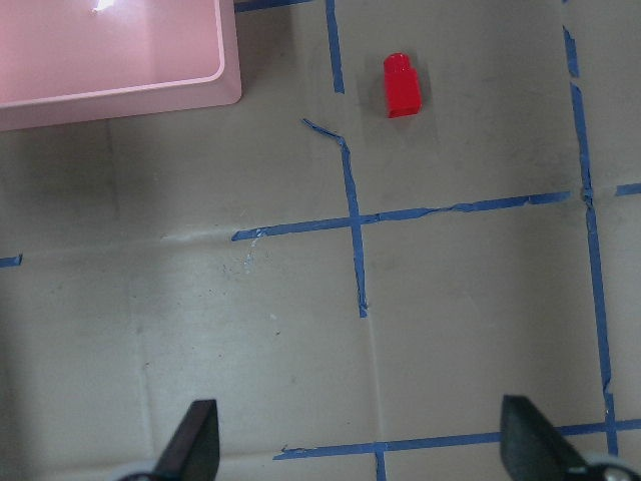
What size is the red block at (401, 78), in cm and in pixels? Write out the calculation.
Physical size ≈ 6.0 cm
Opposite edges: (399, 53), (405, 114)
Size in the image = √((405 - 399)² + (114 - 53)²) = 61 px
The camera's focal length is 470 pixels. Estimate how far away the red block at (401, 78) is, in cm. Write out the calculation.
Distance = focal length × physical size / size in the image = 470 × 6.0 / 61 = 46.2 cm
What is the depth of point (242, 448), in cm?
50.1
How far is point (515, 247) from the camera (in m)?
0.478
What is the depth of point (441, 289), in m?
0.484
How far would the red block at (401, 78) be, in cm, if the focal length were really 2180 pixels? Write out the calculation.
Distance = focal length × physical size / size in the image = 2180 × 6.0 / 61 = 214.4 cm
